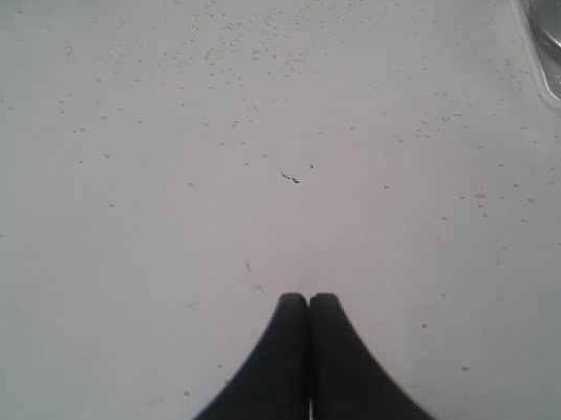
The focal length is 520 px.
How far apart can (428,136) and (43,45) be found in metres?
0.340

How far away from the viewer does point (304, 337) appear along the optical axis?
0.094 meters

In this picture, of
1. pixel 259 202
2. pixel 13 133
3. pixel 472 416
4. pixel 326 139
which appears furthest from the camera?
pixel 13 133

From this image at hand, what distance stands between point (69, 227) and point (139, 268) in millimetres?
57

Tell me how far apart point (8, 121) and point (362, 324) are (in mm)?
298

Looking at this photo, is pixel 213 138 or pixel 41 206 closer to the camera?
pixel 41 206

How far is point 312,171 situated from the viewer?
12.75 inches

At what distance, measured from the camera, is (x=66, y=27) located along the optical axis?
0.478 m

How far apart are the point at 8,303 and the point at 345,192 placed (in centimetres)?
19.1

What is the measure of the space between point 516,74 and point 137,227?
28.4 cm

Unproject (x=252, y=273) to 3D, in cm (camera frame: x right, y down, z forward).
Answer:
(-1.5, 3.3, 27.6)

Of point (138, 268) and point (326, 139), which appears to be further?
point (326, 139)

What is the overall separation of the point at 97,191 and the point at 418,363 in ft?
0.707

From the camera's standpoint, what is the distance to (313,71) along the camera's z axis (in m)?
0.398

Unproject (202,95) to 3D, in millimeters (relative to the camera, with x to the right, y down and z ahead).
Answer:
(-58, -86, 390)

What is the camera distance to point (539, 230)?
277mm

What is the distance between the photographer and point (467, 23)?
42.3 cm

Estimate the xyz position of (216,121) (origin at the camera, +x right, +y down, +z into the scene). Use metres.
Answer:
(-0.045, -0.063, 0.367)

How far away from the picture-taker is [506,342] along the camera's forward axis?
238 millimetres

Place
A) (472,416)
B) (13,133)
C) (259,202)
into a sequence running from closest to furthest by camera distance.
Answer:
(472,416), (259,202), (13,133)

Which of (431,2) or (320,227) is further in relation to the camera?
(431,2)

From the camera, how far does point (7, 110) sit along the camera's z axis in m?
0.398

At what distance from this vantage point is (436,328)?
245mm
